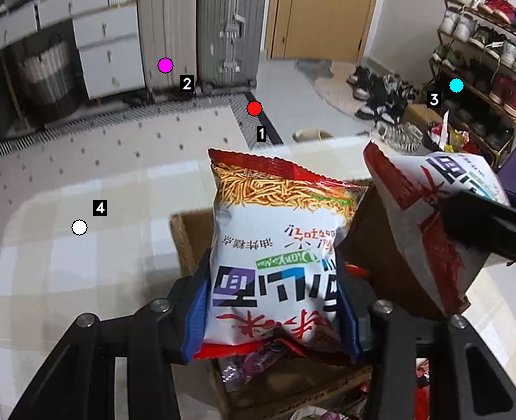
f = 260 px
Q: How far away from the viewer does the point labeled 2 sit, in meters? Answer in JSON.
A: {"value_m": 1.29}
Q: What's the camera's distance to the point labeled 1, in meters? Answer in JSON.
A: {"value_m": 1.49}
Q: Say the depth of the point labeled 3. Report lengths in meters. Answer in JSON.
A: {"value_m": 1.42}
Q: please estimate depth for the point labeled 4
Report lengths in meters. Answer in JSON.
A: {"value_m": 0.35}
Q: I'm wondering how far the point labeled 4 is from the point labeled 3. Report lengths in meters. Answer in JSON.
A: {"value_m": 2.30}
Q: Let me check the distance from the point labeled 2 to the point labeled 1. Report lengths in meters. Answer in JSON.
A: {"value_m": 0.60}
